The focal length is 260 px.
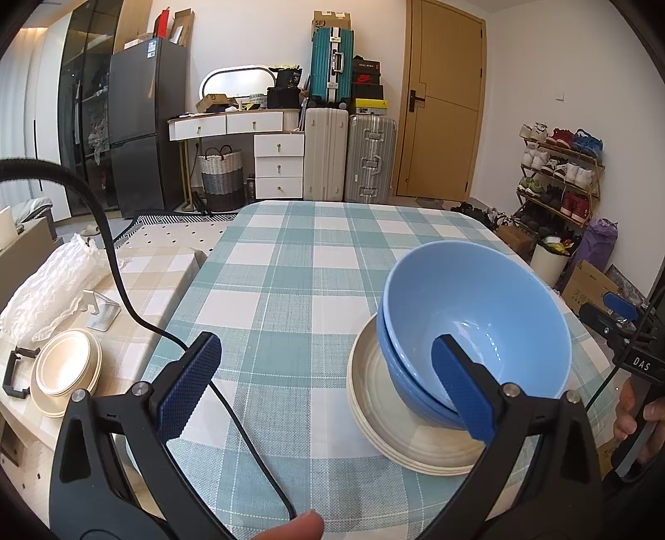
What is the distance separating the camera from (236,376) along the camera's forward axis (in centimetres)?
28.6

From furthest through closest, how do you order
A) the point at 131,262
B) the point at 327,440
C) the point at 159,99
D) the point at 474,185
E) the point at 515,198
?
the point at 474,185
the point at 515,198
the point at 159,99
the point at 131,262
the point at 327,440

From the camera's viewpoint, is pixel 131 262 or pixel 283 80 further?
pixel 283 80

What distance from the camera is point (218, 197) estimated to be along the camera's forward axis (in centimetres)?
214.0

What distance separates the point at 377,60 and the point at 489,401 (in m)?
2.828

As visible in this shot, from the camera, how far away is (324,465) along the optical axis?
196 millimetres

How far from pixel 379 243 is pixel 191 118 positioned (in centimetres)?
193.7

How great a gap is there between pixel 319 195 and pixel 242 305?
78.84 inches

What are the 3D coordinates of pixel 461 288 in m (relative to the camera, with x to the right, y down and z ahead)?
(0.159, 0.032, 0.267)

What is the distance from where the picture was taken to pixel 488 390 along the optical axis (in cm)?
6.7

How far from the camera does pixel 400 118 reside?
227.6 centimetres

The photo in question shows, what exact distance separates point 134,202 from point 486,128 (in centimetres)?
389.6

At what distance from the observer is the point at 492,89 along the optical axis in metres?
1.947

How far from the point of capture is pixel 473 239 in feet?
2.304

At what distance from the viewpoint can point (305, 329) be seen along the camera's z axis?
0.368 meters

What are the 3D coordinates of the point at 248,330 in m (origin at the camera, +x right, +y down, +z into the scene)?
(-0.115, 0.103, 0.358)

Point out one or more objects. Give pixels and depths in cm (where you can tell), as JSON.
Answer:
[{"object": "bowl", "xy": [65, 369]}, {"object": "black cable", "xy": [245, 437]}, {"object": "white plastic bag", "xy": [53, 282]}, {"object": "checked tablecloth", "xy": [290, 270], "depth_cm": 50.1}]

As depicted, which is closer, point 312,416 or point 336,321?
point 312,416
